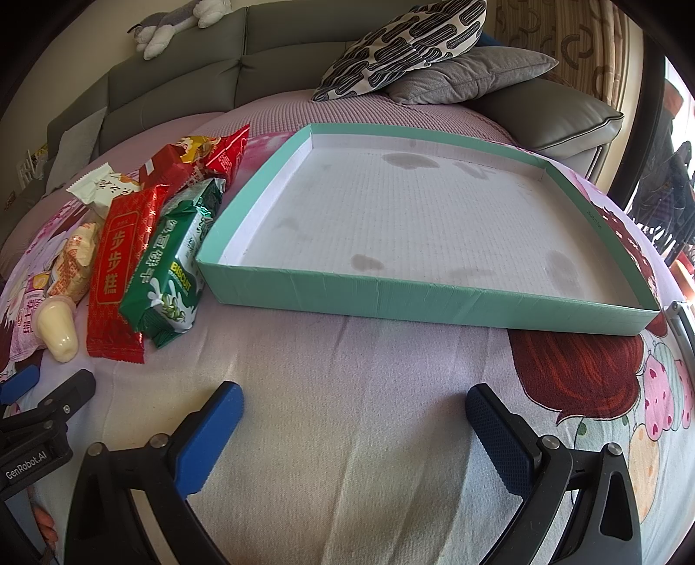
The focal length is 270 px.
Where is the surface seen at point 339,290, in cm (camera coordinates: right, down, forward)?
(-0.6, -0.7, 11.1)

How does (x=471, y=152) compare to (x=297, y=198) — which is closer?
(x=297, y=198)

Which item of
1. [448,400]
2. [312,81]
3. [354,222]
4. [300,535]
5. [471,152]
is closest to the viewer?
[300,535]

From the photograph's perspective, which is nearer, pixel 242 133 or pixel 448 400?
pixel 448 400

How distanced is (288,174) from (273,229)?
0.081m

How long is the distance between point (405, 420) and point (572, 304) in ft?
0.315

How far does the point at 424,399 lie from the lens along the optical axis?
0.104m

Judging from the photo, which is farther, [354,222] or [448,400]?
[354,222]

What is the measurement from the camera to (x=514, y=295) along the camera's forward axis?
9.8 cm

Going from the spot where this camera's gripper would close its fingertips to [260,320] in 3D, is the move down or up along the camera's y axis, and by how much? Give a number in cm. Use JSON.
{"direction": "up", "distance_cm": 3.0}

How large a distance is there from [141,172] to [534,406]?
1.124ft

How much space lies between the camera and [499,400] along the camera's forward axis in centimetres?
8.4

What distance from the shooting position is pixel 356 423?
0.099m

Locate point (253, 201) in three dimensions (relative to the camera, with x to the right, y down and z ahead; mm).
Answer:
(-68, -72, 164)

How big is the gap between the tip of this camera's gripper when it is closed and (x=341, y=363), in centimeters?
1.9

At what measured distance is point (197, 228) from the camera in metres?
0.124

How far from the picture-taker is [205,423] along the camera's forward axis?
74mm

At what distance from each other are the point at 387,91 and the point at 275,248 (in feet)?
1.656

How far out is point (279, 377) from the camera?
111 mm

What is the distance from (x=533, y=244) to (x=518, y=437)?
15.7cm

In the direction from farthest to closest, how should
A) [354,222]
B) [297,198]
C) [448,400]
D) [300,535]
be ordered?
[297,198]
[354,222]
[448,400]
[300,535]

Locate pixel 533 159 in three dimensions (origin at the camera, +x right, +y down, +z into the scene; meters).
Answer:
(0.217, -0.176, 0.229)

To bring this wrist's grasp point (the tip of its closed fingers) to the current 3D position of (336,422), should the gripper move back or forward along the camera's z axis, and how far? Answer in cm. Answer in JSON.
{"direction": "back", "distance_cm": 3.0}

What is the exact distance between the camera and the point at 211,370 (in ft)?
0.368

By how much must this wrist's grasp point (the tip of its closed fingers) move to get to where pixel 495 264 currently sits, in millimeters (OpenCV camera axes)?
(88, -63, 20)

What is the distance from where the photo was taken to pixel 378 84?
1.284 ft

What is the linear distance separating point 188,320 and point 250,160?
0.224m
